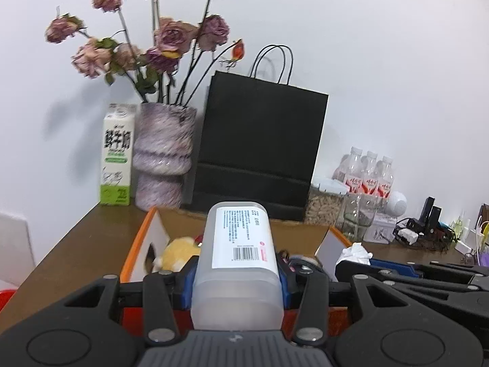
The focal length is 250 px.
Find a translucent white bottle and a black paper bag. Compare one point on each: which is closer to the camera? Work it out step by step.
Translucent white bottle: at (239, 253), depth ≈ 11.6 cm
Black paper bag: at (259, 148), depth ≈ 53.3 cm
Compare the depths: 11.6 < 53.3
Answer: translucent white bottle
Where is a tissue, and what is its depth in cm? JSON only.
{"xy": [355, 253], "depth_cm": 19.2}
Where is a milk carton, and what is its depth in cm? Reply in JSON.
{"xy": [117, 155], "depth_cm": 51.9}
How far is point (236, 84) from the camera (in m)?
0.49
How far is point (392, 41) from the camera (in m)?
0.56
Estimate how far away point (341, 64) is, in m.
0.58
